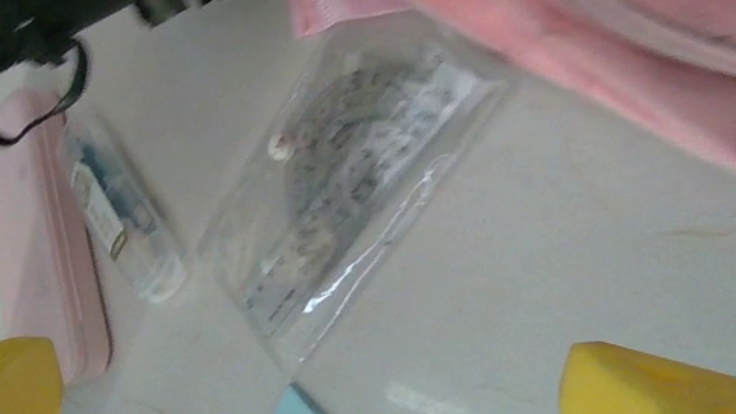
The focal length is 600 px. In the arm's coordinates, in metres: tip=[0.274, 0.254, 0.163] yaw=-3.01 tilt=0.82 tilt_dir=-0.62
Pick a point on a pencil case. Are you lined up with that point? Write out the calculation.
Pencil case: at (32, 232)
Spot straight below the gripper: (566, 273)
Error right in the picture ≈ -0.327 m
Error up in the picture ≈ -0.001 m
Picture right, in the arm's axes = (cos(yaw), sin(yaw)) = (cos(-3.01), sin(-3.01)) = (-0.991, -0.131)
Picture up, in the arm's axes = (-sin(yaw), cos(yaw)) = (0.131, -0.991)
Move = error right × picture right + error up × picture up = -0.327 × (-0.991, -0.131) + (-0.001) × (0.131, -0.991) = (0.324, 0.044) m
Goal = tip + move = (0.274, 0.254) + (0.324, 0.044) = (0.598, 0.298) m
Length of the move = √(0.324² + 0.044²) = 0.327 m
Lined up (within 0.02 m)? 0.327 ≥ 0.02, so no
